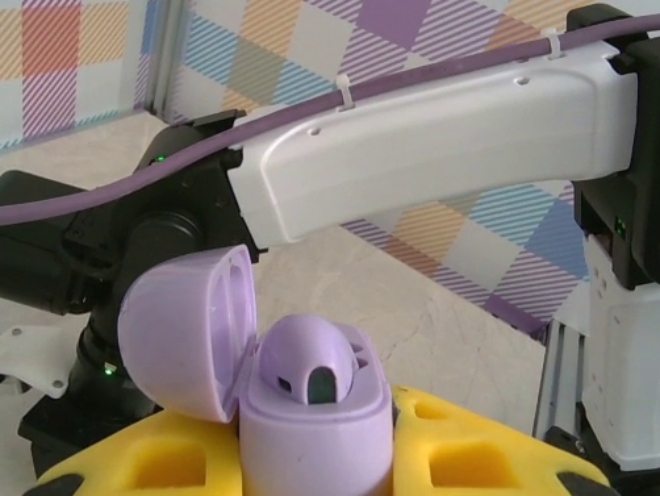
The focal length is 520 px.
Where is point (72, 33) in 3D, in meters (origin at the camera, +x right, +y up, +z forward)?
(-0.350, 0.292, 0.675)

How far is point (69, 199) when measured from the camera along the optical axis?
0.224m

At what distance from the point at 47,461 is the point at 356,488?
0.327 m

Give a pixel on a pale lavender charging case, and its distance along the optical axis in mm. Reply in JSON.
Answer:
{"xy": [310, 457], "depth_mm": 59}

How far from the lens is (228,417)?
64 mm

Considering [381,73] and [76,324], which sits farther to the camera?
[381,73]

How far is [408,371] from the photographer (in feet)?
1.912

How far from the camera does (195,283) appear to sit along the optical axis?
62mm

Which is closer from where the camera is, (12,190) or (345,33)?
(12,190)

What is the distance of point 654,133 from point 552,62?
0.050 meters

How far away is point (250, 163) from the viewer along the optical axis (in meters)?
0.228

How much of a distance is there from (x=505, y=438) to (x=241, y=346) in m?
0.039

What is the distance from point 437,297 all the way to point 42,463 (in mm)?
511

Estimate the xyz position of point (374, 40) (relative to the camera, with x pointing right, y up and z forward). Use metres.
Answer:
(0.061, 0.290, 0.707)

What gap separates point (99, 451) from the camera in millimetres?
66

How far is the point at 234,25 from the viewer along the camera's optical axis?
0.787 meters

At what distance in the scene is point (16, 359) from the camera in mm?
318

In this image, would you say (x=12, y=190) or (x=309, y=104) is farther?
(x=12, y=190)
